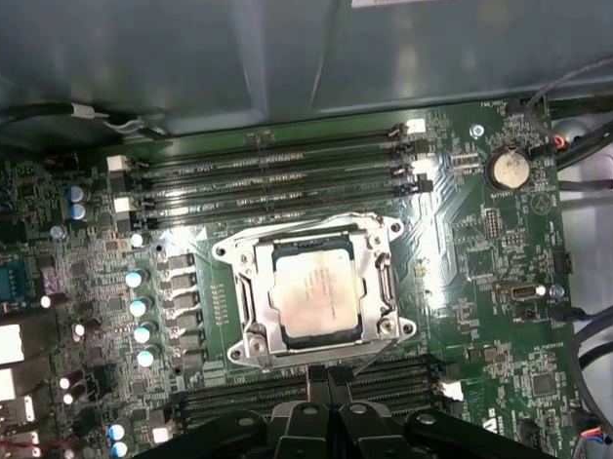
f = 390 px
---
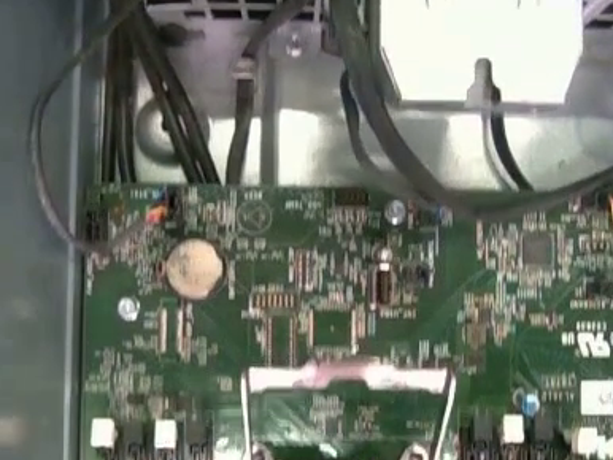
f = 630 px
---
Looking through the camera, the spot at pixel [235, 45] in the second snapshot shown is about 246 mm away.
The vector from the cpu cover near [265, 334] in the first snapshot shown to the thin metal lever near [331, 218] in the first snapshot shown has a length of 70 mm.
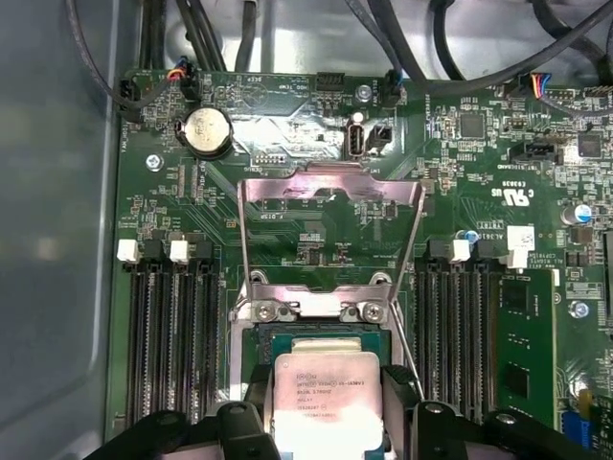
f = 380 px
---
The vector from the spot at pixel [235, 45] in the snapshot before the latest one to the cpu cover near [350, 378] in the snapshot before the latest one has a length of 133 mm.
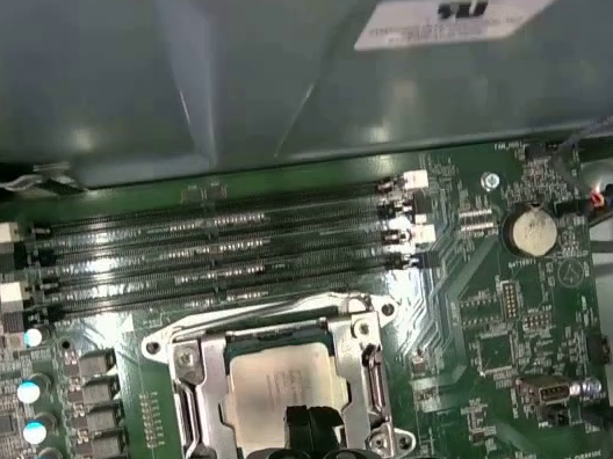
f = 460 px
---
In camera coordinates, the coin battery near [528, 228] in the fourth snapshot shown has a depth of 195 mm.
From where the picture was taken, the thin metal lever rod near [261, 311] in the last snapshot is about 178 mm away.
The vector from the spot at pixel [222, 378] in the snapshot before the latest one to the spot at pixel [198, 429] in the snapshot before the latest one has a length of 57 mm.
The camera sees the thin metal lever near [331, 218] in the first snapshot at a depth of 205 mm.
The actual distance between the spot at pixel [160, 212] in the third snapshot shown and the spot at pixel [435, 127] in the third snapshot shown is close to 132 mm.
